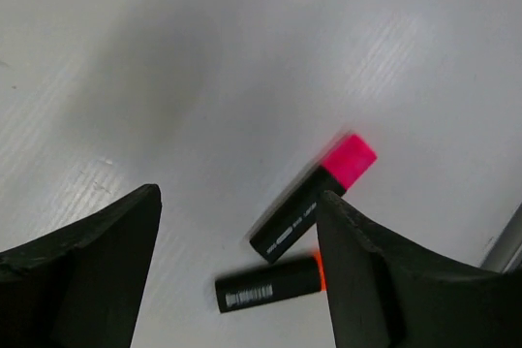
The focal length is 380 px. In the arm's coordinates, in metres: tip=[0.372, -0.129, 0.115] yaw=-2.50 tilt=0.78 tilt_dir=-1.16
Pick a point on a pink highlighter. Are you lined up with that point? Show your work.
Pink highlighter: pixel (352, 156)
Where the gripper would land, going straight down: (208, 159)
Offset right in the picture ~ 0.097 m
Offset up in the picture ~ 0.001 m
Picture right, in the arm's axes = (cos(yaw), sin(yaw)) = (cos(-2.50), sin(-2.50)) = (-0.801, -0.598)
Picture up, in the arm's axes = (-sin(yaw), cos(yaw)) = (0.598, -0.801)
Move = offset right * picture right + offset up * picture up = 0.097 * (-0.801, -0.598) + 0.001 * (0.598, -0.801) = (-0.077, -0.059) m
Target = tip + move = (0.372, -0.129) + (-0.077, -0.059) = (0.295, -0.188) m
Length of the move = sqrt((-0.077)**2 + (-0.059)**2) = 0.097 m
Lined up (within 0.02 m)? 0.097 >= 0.02, so no
